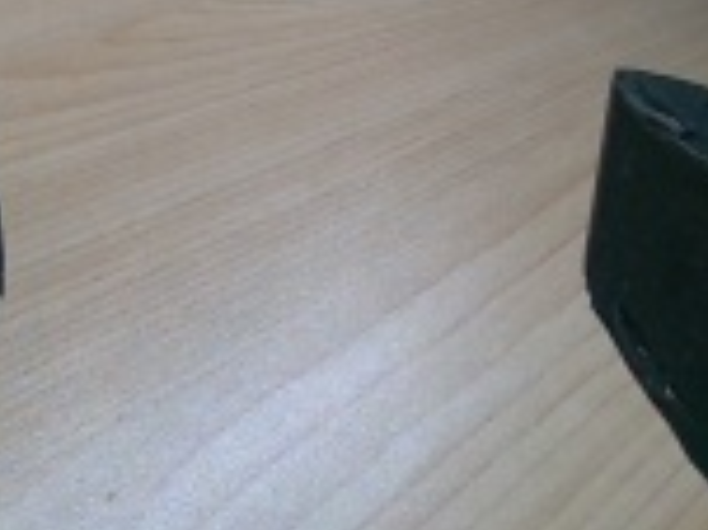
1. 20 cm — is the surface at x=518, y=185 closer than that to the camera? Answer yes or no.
no
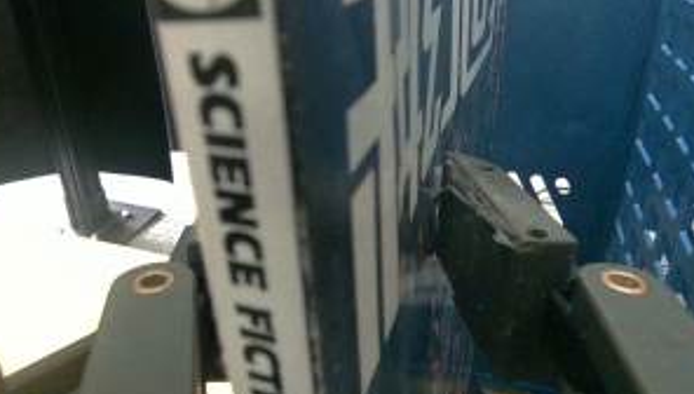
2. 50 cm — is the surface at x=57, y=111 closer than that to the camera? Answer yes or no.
no
